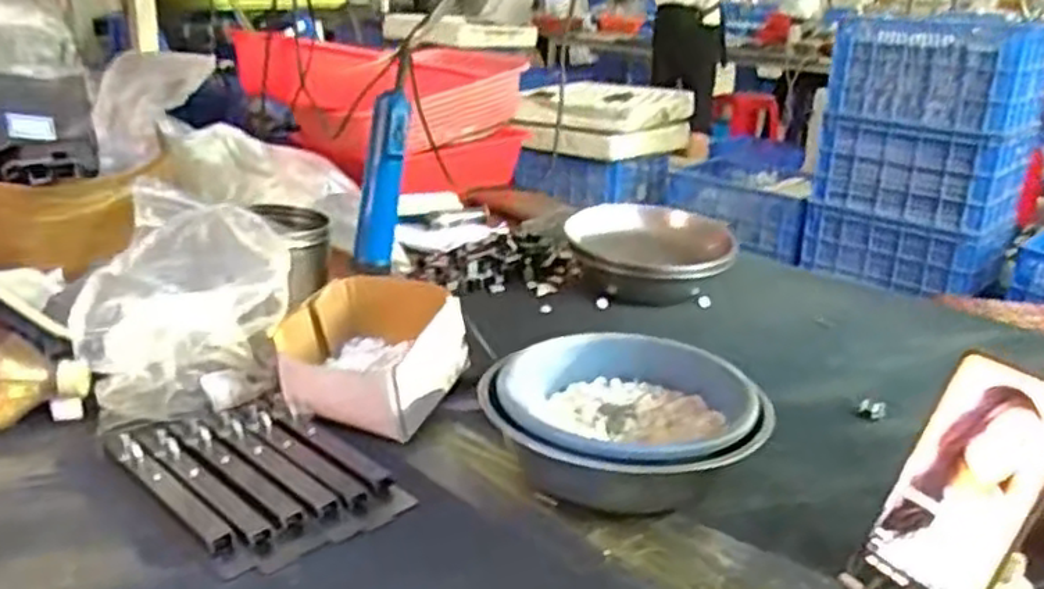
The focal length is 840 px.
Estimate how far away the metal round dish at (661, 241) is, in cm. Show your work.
Edge pixels: (565, 234), (737, 249)
Actual span ≈ 21.4 cm
Span in the image = √((737 - 565)² + (249 - 234)²) = 173 px
Depth = focal length · actual span / span in the image = 840 · 21.4 / 173 = 103.9 cm
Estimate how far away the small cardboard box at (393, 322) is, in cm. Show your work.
Edge pixels: (276, 359), (468, 359)
Actual span ≈ 17.2 cm
Span in the image = 468 - 276 = 192 px
Depth = focal length · actual span / span in the image = 840 · 17.2 / 192 = 75.2 cm
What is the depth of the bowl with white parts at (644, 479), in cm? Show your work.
Edge pixels: (476, 389), (772, 433)
Actual span ≈ 24.1 cm
Span in the image = √((772 - 476)² + (433 - 389)²) = 299 px
Depth = focal length · actual span / span in the image = 840 · 24.1 / 299 = 67.7 cm
